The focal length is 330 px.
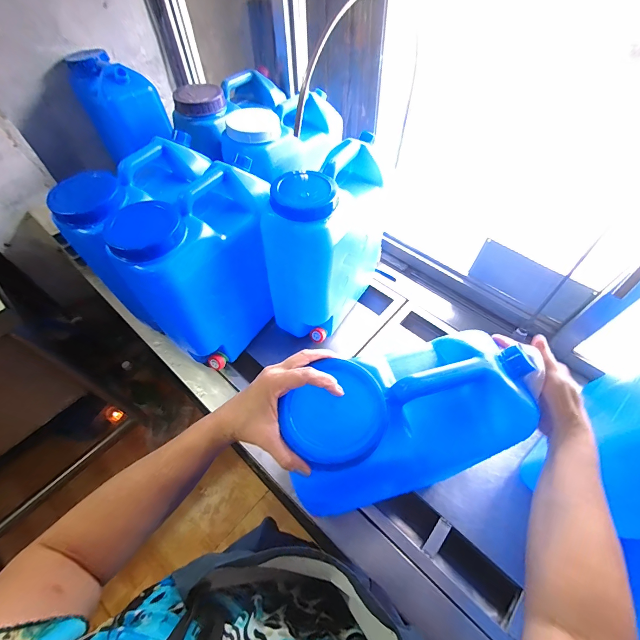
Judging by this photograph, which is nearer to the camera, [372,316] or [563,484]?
[563,484]

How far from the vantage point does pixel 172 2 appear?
1124mm

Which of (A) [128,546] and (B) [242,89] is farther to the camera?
(B) [242,89]

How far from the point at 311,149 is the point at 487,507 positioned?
3.102 feet

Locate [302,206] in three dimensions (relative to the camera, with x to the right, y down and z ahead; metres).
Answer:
(-0.030, -0.196, 0.558)

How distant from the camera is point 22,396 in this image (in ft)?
2.795

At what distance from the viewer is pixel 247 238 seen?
63.7 centimetres

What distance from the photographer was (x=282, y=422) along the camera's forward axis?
0.347m

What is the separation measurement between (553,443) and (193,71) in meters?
1.644

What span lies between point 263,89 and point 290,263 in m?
0.596

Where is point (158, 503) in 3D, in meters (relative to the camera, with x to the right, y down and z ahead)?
(-0.168, 0.191, 0.338)

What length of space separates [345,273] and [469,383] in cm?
39.7

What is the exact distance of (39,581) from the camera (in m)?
0.256

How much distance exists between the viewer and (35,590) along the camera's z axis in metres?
0.250

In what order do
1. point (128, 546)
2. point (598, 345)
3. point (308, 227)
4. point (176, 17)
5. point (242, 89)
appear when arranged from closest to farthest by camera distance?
point (128, 546), point (308, 227), point (242, 89), point (176, 17), point (598, 345)

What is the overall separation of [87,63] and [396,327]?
4.071ft

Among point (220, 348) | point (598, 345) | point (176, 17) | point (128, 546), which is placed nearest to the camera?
point (128, 546)

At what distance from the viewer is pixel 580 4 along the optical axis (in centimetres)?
79.9

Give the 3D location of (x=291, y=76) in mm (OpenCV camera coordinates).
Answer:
(-83, -695, 928)

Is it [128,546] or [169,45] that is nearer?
[128,546]

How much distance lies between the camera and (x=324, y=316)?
76.7 cm

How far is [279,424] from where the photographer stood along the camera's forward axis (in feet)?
1.131

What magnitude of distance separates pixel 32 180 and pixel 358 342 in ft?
3.725
